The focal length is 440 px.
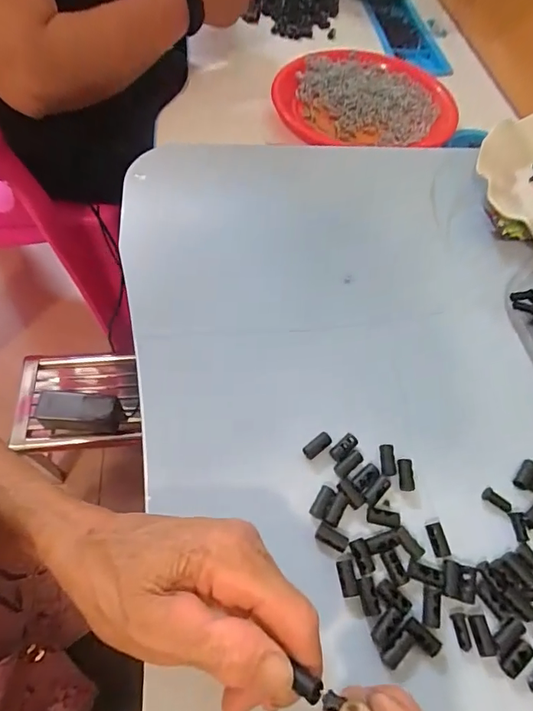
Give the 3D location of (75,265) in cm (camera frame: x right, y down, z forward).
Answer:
(-33.3, -15.7, 76.5)

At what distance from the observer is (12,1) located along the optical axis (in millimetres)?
472

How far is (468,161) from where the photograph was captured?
40.5 cm

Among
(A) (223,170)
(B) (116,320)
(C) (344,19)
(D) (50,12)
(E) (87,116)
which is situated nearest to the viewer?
(A) (223,170)

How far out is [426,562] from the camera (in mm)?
241

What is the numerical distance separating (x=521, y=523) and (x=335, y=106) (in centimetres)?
50.8

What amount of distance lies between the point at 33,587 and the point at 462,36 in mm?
868

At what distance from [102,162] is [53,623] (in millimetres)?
602

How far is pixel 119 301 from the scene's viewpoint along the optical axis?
811 millimetres

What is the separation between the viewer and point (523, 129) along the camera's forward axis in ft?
1.347

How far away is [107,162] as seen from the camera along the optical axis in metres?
0.660

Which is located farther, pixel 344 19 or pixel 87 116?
pixel 344 19

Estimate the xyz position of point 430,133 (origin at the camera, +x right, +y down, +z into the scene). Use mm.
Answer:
(200, -270, 534)

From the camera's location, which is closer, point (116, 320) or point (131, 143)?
point (131, 143)

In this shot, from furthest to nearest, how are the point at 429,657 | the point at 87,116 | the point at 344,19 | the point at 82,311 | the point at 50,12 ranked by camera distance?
1. the point at 82,311
2. the point at 344,19
3. the point at 87,116
4. the point at 50,12
5. the point at 429,657

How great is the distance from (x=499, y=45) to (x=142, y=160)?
0.555 metres

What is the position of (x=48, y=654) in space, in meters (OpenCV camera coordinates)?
(-0.152, 0.208, 0.306)

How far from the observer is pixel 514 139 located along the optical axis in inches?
15.88

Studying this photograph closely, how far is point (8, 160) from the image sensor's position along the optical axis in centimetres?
60.3

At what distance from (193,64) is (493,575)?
68.5cm

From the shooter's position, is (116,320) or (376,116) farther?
(116,320)

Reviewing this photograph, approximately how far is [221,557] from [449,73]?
743mm

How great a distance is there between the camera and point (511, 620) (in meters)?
0.230
